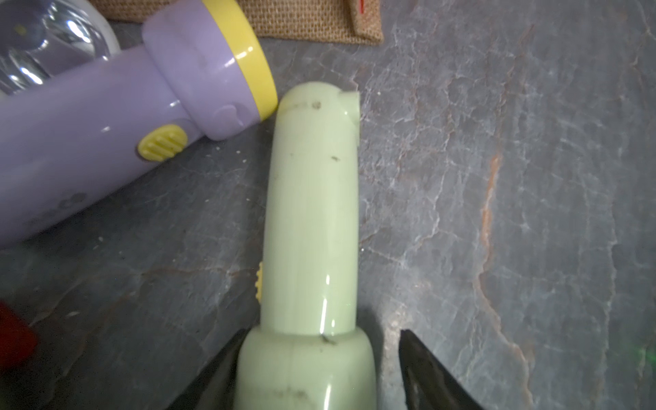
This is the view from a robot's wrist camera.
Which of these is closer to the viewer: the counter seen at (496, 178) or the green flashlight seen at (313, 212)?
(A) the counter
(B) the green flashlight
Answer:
B
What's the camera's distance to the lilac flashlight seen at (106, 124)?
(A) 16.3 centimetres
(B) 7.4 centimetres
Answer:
B
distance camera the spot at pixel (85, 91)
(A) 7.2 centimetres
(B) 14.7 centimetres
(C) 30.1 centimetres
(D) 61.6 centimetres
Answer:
A
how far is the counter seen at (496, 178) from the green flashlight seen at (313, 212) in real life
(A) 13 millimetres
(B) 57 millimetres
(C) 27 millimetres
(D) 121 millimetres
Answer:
D
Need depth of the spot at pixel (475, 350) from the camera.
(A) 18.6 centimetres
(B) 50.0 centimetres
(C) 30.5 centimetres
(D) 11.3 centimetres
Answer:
D
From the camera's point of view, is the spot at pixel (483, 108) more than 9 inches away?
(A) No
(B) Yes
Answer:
A
